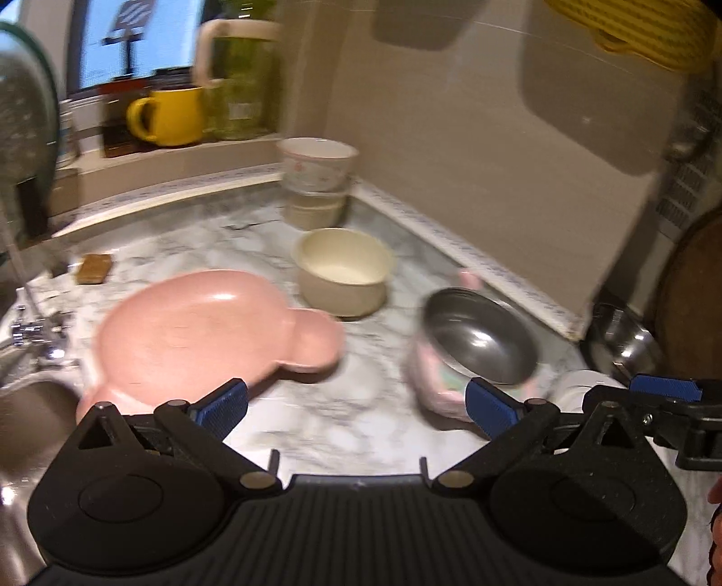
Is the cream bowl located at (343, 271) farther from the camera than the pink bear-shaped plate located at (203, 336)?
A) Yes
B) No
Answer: A
